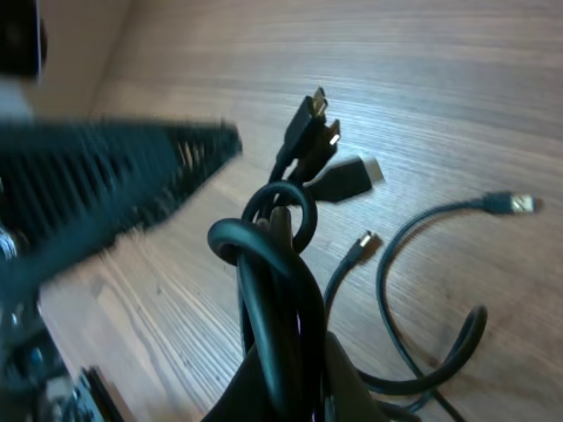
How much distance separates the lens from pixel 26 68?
0.179 m

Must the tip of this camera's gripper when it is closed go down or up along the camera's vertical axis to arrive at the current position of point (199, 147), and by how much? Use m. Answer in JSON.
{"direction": "up", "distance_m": 0.060}

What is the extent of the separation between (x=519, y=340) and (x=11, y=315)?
2574 mm

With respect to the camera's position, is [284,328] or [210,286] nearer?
[284,328]

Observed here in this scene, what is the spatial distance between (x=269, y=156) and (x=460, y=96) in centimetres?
21.8

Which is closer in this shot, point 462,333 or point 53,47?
point 462,333

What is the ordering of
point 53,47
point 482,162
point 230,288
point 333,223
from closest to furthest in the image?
1. point 482,162
2. point 333,223
3. point 230,288
4. point 53,47

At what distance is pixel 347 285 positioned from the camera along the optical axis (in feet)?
1.141

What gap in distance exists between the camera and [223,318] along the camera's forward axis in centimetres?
44.7

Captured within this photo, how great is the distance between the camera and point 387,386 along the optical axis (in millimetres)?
295

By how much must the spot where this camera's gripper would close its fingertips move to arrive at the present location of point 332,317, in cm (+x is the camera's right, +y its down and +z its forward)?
(4.3, 6.4, 25.6)

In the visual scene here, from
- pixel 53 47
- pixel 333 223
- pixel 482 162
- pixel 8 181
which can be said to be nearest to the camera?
pixel 8 181

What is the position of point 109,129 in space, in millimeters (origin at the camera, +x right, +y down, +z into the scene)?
(-59, -28, 133)

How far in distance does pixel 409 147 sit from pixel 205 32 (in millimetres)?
424

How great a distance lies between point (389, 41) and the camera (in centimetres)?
37.1

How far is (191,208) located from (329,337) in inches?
18.36

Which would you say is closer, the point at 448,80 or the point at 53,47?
the point at 448,80

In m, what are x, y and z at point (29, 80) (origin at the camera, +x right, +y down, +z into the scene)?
(-0.117, -0.061, 0.182)

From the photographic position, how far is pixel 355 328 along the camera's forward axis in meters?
0.334

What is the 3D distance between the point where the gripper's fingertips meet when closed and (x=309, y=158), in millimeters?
77

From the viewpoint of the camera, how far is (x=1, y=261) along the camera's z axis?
0.435ft

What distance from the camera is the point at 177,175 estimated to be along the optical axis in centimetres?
14.9

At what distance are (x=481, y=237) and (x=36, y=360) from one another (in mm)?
2322

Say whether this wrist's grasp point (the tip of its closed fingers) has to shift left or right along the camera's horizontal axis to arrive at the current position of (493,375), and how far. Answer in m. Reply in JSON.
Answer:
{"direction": "right", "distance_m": 0.144}

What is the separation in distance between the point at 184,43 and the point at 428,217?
0.520m

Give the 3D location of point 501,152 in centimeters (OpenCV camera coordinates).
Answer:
(16.9, -4.5, 28.3)

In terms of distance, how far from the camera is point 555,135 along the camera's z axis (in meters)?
0.261
